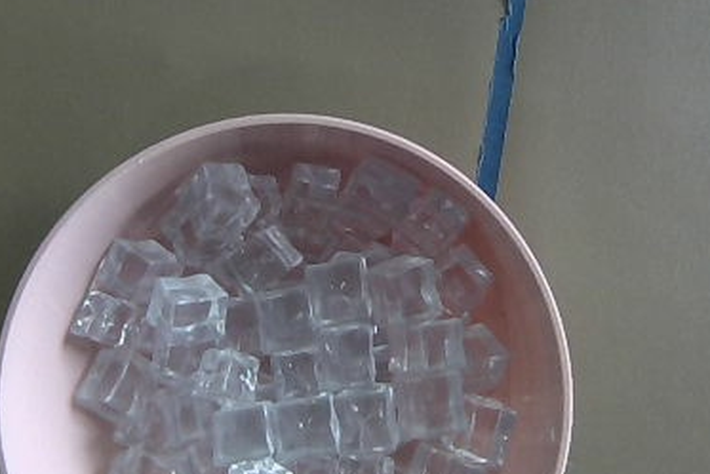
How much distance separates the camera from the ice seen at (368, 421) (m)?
0.342 m
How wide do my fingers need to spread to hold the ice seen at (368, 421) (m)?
0.023 m
